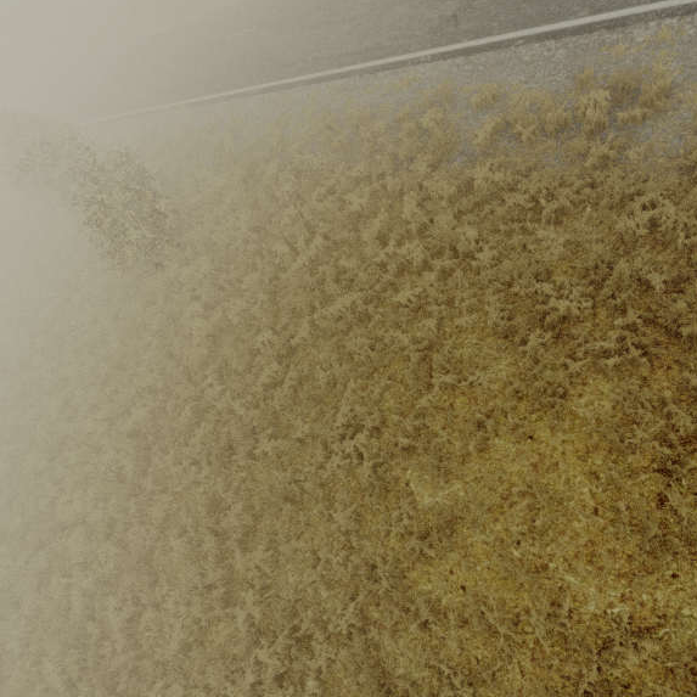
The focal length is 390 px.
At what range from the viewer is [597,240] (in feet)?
22.4

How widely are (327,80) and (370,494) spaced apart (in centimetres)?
1302

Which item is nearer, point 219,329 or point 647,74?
point 647,74

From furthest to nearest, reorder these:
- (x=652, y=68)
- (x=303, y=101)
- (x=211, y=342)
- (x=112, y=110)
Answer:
(x=112, y=110) > (x=303, y=101) > (x=211, y=342) > (x=652, y=68)

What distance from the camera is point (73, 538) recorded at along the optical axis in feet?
31.5

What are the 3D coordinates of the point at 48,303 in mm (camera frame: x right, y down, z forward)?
(-12807, -1895, 16700)

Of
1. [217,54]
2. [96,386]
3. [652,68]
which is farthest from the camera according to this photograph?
[217,54]

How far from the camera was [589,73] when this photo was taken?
7.96m

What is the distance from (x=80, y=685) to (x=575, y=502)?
10.2m

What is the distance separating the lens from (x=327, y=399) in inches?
325

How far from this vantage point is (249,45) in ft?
55.1

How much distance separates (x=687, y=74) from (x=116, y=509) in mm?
15013

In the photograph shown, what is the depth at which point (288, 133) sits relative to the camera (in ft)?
42.6

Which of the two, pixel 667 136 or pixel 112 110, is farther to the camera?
pixel 112 110

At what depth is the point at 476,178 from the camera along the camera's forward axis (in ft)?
26.7

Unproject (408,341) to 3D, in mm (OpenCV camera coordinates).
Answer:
(1145, -130, 7472)

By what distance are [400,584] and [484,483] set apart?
2.11 m

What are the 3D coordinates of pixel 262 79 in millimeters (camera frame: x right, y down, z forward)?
(-3304, -10267, 15140)

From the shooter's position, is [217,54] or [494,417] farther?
[217,54]

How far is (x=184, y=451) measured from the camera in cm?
909

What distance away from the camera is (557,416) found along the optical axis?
6084 mm

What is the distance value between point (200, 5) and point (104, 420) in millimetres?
25674

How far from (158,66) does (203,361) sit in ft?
68.1
